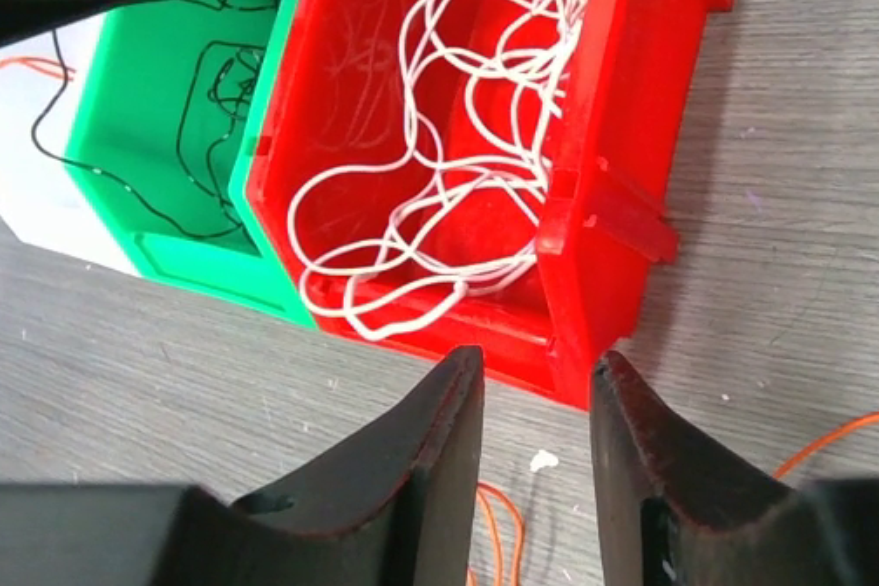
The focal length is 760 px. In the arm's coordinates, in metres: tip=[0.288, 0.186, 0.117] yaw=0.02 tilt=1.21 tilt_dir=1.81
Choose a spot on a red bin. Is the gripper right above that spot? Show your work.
Red bin: at (543, 327)
Where the gripper would land: (703, 410)
Offset right in the image ≈ -0.033 m
Offset up in the image ≈ 0.023 m
Image right, in the arm's axes = (cos(yaw), sin(yaw)) = (cos(0.02), sin(0.02)) = (1.000, 0.020)
Image up, in the arm's axes = (-sin(yaw), cos(yaw)) = (-0.020, 1.000)
Move = offset right · image right + offset up · image up = -0.033 · (1.000, 0.020) + 0.023 · (-0.020, 1.000) = (-0.033, 0.022) m
New position = tip + move = (0.288, 0.186) + (-0.033, 0.022) = (0.255, 0.208) m
Distance to move = √((-0.033)² + 0.022²) = 0.040 m
Lined up (within 0.02 m)? 0.040 ≥ 0.02, so no
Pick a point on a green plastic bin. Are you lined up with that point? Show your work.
Green plastic bin: at (147, 107)
Where the gripper would land: (703, 410)
Offset right in the image ≈ -0.217 m
Offset up in the image ≈ 0.134 m
Image right, in the arm's axes = (cos(yaw), sin(yaw)) = (cos(0.02), sin(0.02)) = (1.000, 0.020)
Image up, in the arm's axes = (-sin(yaw), cos(yaw)) = (-0.020, 1.000)
Move = offset right · image right + offset up · image up = -0.217 · (1.000, 0.020) + 0.134 · (-0.020, 1.000) = (-0.220, 0.130) m
New position = tip + move = (0.288, 0.186) + (-0.220, 0.130) = (0.068, 0.316) m
Distance to move = √((-0.220)² + 0.130²) = 0.256 m
Lined up (within 0.02 m)? 0.256 ≥ 0.02, so no
